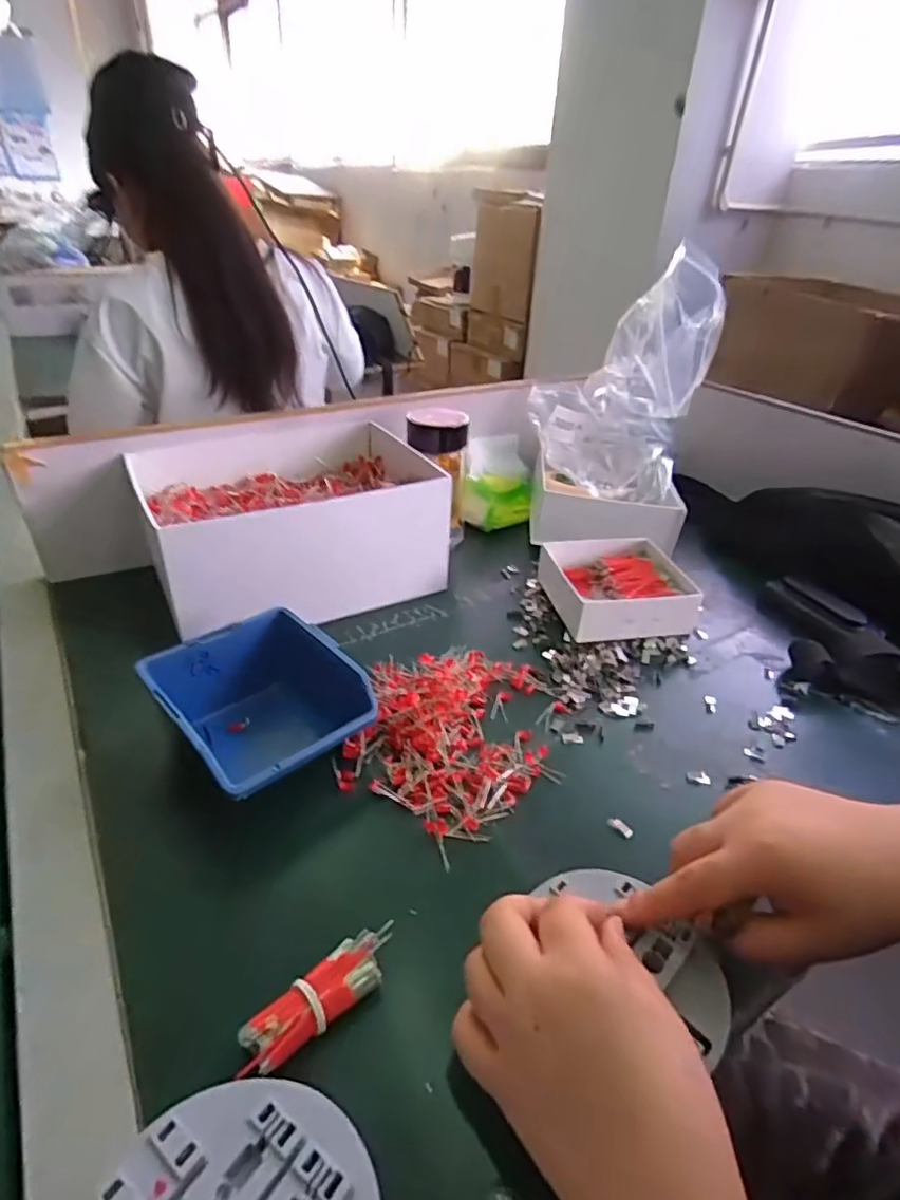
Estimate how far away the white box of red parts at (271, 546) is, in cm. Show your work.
Edges: (150, 550), (452, 497)
Real size ≈ 29.7 cm
Size in the image = sqrt((452 - 150)^2 + (550 - 497)^2) = 307 px
Focal length ≈ 610 px
Distance = focal length * real size / size in the image = 610 * 29.7 / 307 = 59.0 cm
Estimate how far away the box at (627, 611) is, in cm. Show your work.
Edges: (548, 599), (700, 591)
Real size ≈ 14.3 cm
Size in the image = sqrt((700 - 548)^2 + (599 - 591)^2) = 152 px
Distance = focal length * real size / size in the image = 610 * 14.3 / 152 = 57.4 cm
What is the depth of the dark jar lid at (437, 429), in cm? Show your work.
Edges: (406, 432), (468, 432)
Real size ≈ 6.5 cm
Size in the image = 468 - 406 = 62 px
Distance = focal length * real size / size in the image = 610 * 6.5 / 62 = 64.0 cm
